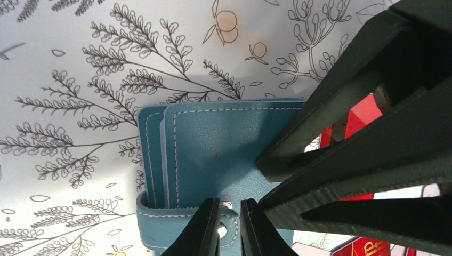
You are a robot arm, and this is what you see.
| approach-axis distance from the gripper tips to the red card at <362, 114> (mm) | 58 |
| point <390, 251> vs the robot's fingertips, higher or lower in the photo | lower |
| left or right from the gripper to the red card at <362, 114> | right |
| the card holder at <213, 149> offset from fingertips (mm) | 8 to the left / 21 up / 14 forward |
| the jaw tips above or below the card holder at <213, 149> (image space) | below |
